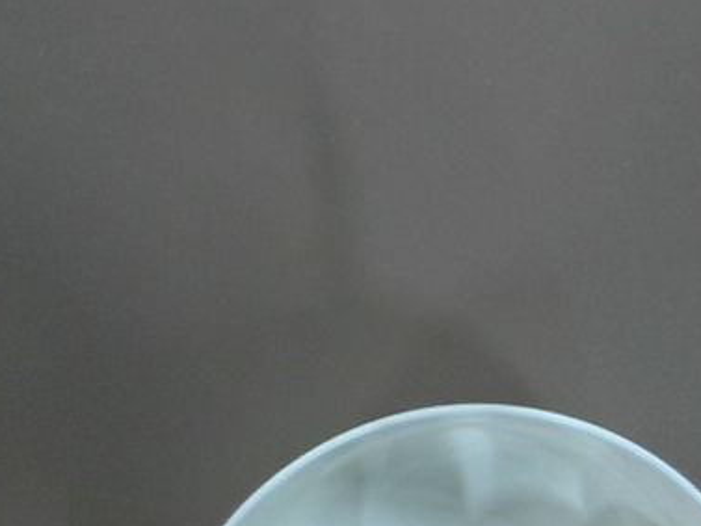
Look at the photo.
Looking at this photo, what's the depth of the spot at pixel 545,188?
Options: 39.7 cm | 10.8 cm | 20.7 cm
20.7 cm
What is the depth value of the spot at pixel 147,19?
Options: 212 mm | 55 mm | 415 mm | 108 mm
212 mm
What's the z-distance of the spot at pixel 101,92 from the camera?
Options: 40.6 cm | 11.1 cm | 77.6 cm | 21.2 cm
21.2 cm
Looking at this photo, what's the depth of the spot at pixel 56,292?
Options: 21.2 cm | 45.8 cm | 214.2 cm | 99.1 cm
21.2 cm
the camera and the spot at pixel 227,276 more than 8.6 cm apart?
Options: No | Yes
Yes
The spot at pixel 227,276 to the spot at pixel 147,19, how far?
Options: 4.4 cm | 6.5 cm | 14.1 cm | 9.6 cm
6.5 cm
